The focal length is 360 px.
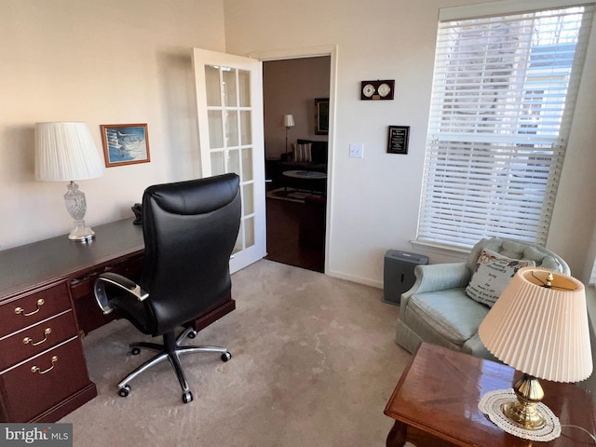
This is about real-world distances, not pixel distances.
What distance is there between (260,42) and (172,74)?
33.6 inches

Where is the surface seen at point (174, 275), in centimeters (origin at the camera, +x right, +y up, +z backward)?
(-59, -25, -172)

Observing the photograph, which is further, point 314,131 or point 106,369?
point 314,131

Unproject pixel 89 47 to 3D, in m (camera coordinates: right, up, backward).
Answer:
(-1.38, 1.17, -2.39)

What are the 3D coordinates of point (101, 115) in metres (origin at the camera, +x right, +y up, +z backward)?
(-1.37, 0.75, -2.51)

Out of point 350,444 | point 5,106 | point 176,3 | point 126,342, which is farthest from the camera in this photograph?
point 176,3

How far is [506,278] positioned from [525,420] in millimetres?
1178

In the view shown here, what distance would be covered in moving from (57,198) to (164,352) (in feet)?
4.04

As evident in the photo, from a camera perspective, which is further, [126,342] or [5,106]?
[126,342]

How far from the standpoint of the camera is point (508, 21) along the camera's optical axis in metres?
2.35

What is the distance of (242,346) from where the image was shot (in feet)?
7.86

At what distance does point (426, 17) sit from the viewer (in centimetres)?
254

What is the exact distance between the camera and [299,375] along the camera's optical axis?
7.00 ft

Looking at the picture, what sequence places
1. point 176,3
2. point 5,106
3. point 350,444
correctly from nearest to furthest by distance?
point 350,444 → point 5,106 → point 176,3

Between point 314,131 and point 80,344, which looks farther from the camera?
point 314,131

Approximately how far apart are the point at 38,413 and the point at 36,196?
4.16ft

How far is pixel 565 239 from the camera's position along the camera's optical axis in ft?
7.91

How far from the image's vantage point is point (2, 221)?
2115mm

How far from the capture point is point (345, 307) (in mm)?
2900

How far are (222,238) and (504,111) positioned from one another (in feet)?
6.83

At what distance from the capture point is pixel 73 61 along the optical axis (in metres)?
2.31

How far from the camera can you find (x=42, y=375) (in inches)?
68.2

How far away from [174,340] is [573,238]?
2656 mm
